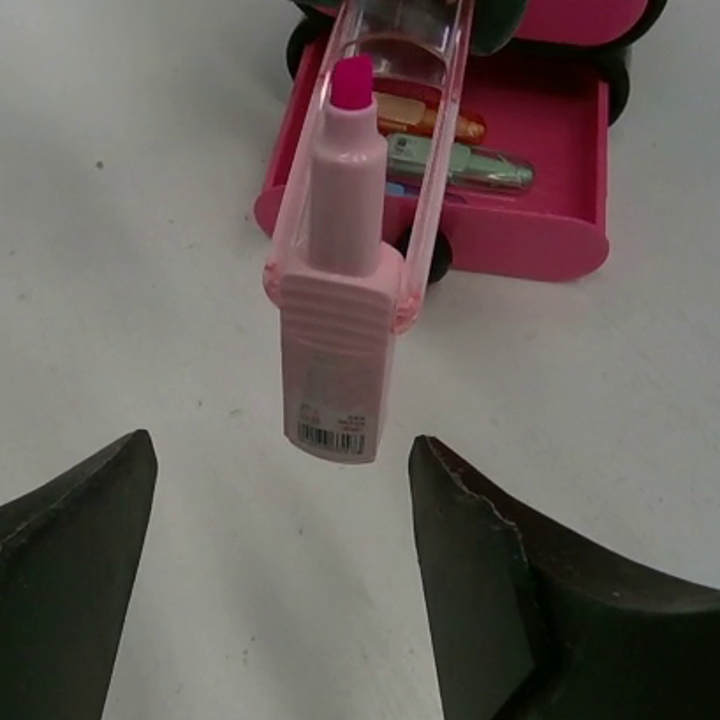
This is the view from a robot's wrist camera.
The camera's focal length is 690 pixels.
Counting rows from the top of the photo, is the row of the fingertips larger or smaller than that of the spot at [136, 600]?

Smaller.

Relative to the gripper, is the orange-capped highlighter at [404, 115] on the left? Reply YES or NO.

NO.

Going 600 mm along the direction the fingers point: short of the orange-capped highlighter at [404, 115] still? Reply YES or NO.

NO.

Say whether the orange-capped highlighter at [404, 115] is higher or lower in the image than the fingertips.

Higher.

